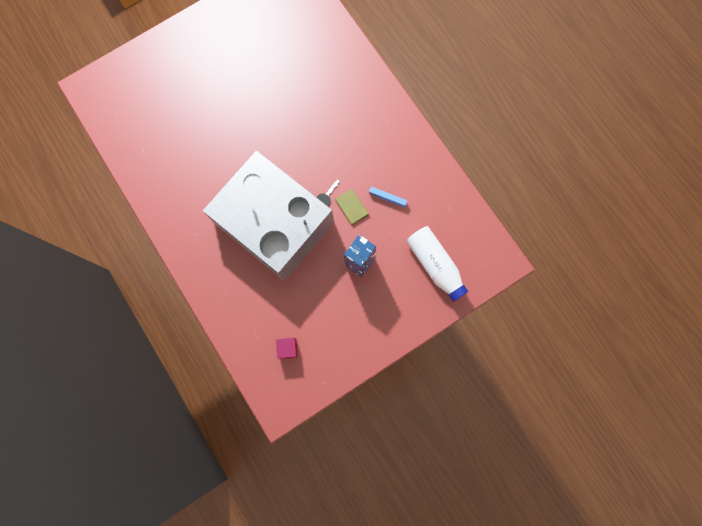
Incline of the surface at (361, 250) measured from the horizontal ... 0°
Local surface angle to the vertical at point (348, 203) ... 89°
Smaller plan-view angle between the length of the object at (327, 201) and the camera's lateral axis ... 53°
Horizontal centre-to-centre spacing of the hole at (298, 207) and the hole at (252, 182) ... 8.4cm
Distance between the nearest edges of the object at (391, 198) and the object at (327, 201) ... 5.5cm
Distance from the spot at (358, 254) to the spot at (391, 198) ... 14.7cm
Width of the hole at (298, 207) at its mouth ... 3.4cm
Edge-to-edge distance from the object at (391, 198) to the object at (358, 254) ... 9.2cm
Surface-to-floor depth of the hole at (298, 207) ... 2.7cm
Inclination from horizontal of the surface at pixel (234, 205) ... 0°
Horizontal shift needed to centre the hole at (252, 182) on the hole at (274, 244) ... 10.8cm
